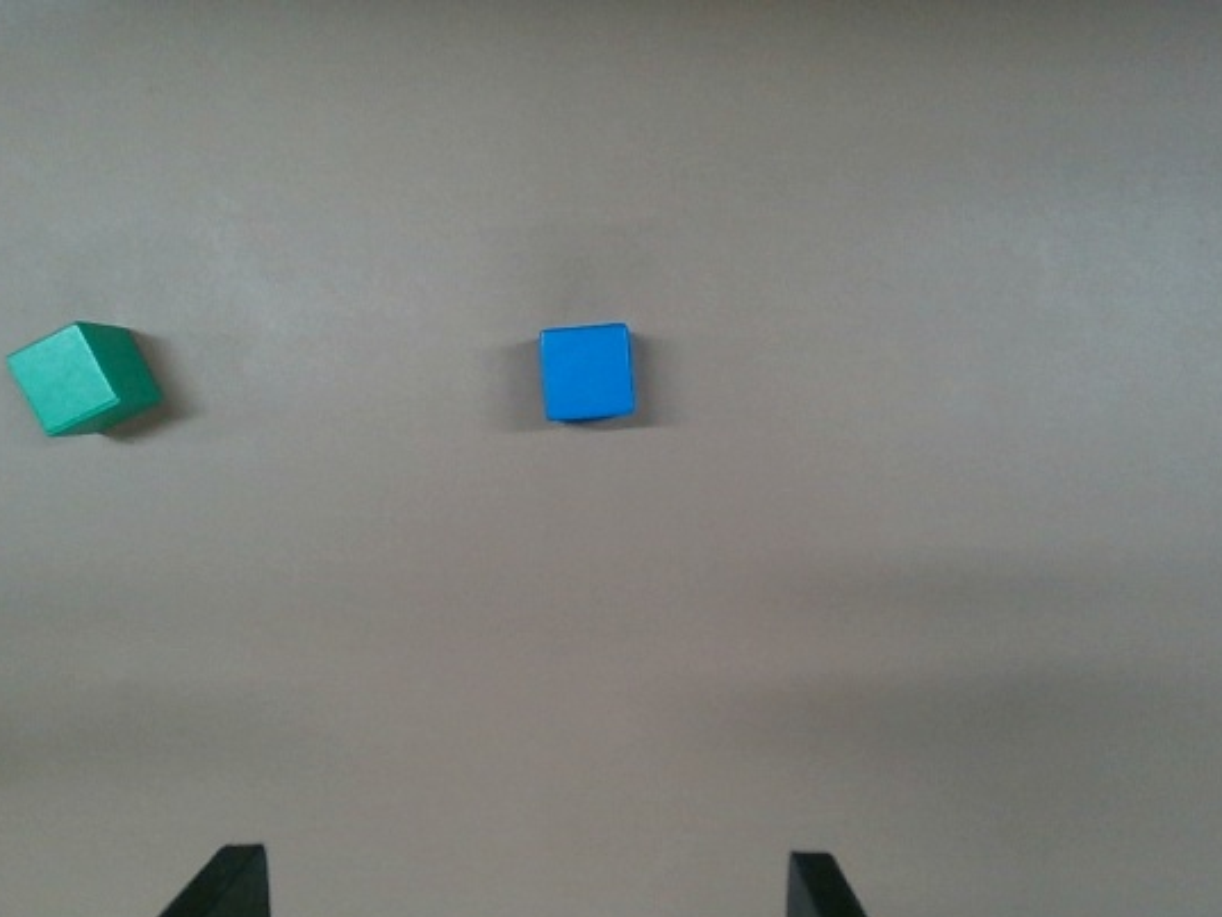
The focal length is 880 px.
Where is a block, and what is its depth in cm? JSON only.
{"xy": [85, 381], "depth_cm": 48.2}
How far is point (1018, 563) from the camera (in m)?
0.55
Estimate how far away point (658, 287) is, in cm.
52.0
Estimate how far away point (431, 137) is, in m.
0.51
